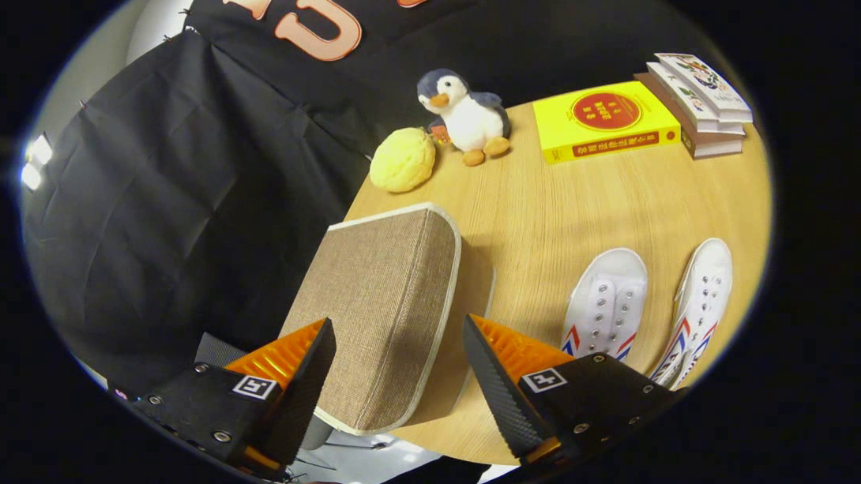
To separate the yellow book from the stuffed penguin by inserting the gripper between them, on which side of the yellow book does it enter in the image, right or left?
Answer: Left
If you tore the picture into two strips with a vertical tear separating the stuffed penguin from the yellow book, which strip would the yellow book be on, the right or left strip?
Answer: Right
